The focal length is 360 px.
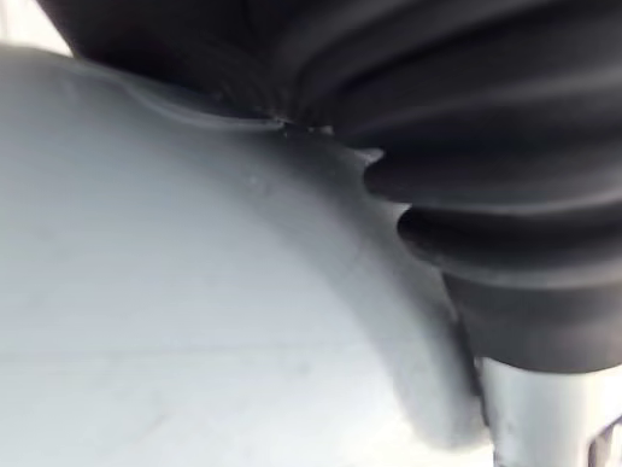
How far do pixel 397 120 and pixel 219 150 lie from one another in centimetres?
3.3

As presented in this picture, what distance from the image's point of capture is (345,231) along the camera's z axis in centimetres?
7.5

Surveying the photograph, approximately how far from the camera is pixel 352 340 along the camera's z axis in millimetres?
66

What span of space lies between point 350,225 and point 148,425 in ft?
0.175

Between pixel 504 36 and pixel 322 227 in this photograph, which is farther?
pixel 322 227

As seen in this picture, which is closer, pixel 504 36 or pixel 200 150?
pixel 504 36

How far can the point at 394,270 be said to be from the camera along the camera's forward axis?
0.078 meters

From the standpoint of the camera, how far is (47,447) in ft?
0.205

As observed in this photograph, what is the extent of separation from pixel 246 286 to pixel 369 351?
0.026m

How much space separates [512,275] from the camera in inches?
2.42

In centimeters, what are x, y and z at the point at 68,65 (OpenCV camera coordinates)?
(-4.3, -3.0, 6.8)

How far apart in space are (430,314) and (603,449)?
35 mm

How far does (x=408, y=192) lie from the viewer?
0.235 ft

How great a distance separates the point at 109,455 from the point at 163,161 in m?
0.056

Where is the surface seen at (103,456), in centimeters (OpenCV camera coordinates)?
(-3.9, 4.1, 6.7)

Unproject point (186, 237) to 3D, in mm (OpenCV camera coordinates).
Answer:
(-21, 1, 64)

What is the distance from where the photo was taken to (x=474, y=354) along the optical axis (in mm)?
67

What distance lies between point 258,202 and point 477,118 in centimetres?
3.8

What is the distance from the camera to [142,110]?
69 millimetres

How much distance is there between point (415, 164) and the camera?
0.065 metres
